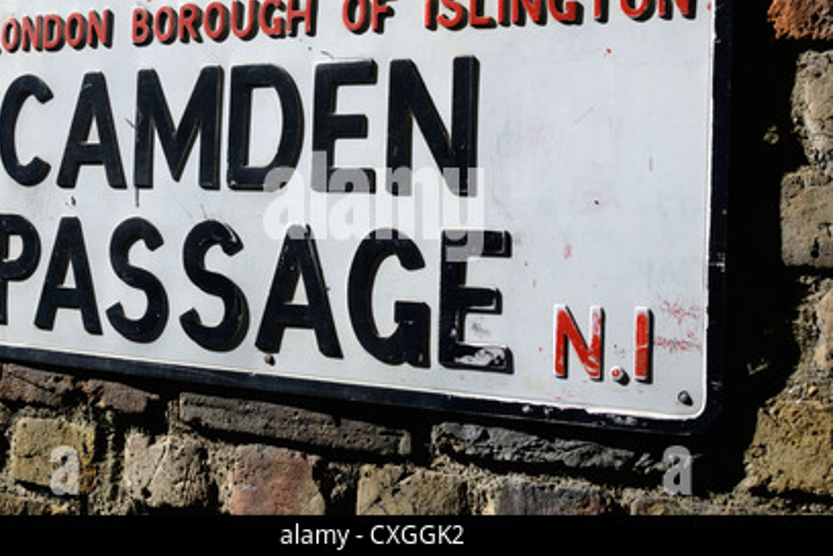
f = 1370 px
Q1. If you measured the weathered brick seen at column 292, row 424 with a tape, what would you get along its longest side in feet?
A1. 0.7ft

